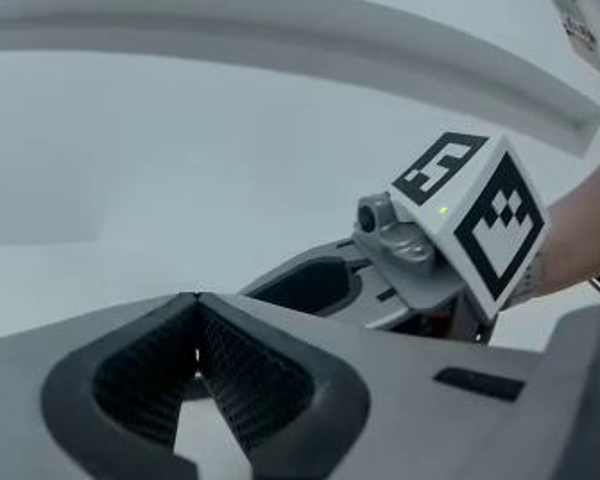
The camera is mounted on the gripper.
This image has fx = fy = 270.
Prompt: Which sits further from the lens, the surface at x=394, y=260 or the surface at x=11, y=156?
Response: The surface at x=11, y=156 is further away.

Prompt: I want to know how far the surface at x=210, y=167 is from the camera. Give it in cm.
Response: Depth: 62.8 centimetres.

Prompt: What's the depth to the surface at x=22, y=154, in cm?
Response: Its depth is about 46.5 centimetres.

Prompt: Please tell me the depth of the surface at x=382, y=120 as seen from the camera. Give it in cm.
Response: I'd estimate 75.3 centimetres.

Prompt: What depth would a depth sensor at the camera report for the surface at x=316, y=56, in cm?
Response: It's about 68.7 centimetres away.

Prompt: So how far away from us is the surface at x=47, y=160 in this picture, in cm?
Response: About 49.3 centimetres from the camera.

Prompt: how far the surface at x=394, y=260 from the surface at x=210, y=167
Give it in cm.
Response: They're about 56.6 centimetres apart.

